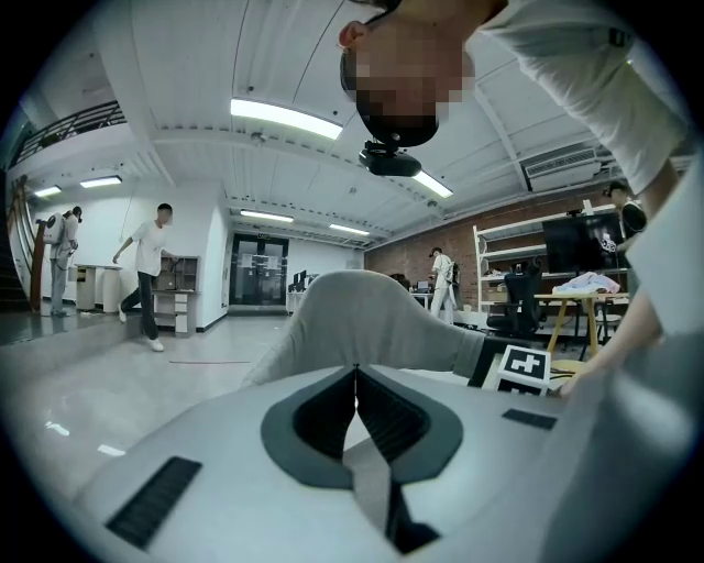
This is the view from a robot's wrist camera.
relative depth the surface at [235, 265] wrt the surface at [202, 327] ... 1.8 metres
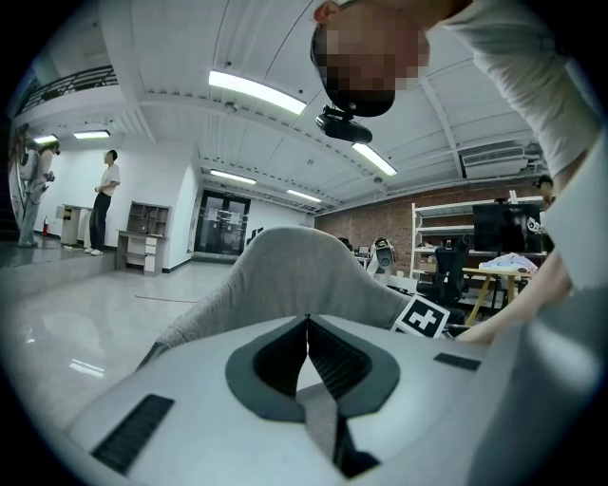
relative depth the surface at [306, 177] wrt the surface at [191, 151] ... 1.6 metres
